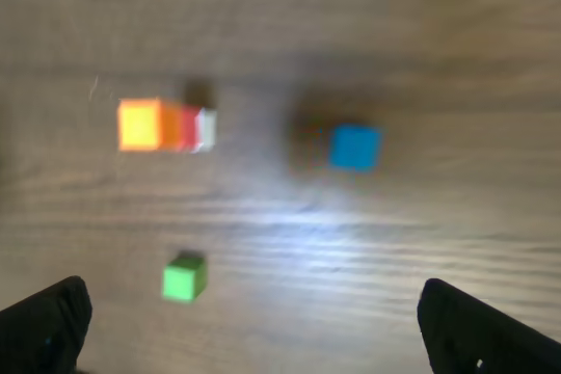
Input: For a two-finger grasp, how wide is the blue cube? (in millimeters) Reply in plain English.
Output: My estimate is 29 millimetres.
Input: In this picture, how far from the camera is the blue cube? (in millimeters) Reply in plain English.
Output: Approximately 211 millimetres.
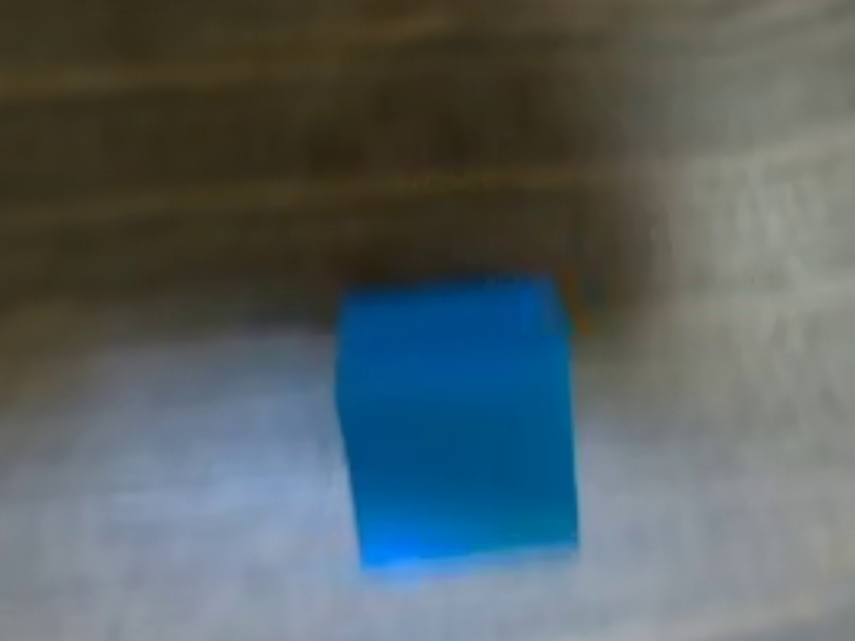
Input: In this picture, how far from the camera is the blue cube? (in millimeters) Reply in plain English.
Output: Approximately 114 millimetres.
